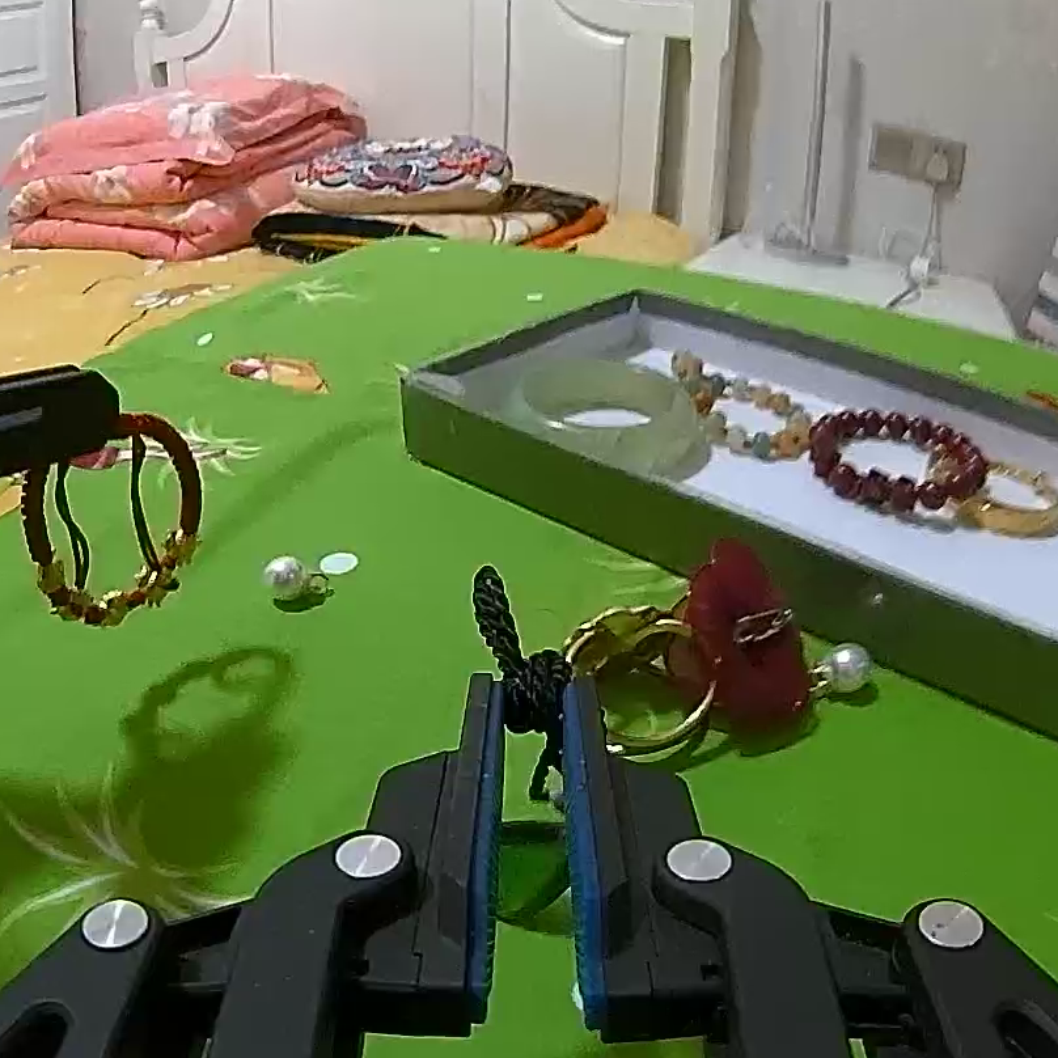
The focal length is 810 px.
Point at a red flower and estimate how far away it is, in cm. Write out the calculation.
Position in the image: (745, 654)
Edge pixels: (708, 561), (755, 727)
Size in the image = √((755 - 708)² + (727 - 561)²) = 173 px
Actual size ≈ 4.4 cm
Depth = focal length · actual size / size in the image = 810 · 4.4 / 173 = 20.6 cm
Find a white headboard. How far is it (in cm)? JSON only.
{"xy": [455, 9], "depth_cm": 143.1}
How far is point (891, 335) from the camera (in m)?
0.470
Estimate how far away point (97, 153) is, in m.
1.373
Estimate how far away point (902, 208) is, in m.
1.297
